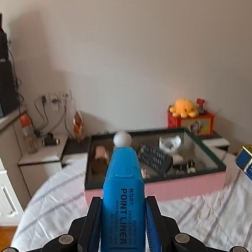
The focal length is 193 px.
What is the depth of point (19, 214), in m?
1.127
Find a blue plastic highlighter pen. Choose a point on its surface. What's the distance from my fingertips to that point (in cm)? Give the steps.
Where the fingertips would meet: pixel (120, 202), depth ≈ 13.1 cm
Blue plastic highlighter pen: pixel (124, 228), depth ≈ 9.8 cm
Forward = object depth − fingertip depth = 9.8 − 13.1 = -3.3 cm
Right of the fingertips ≈ 0.2 cm
Down from the fingertips ≈ 0.6 cm
Total distance = √(forward² + right² + down²) = √((-3.3)² + 0.2² + 0.6²) = 3.4 cm
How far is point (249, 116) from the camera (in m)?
1.592
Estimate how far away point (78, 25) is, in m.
1.134
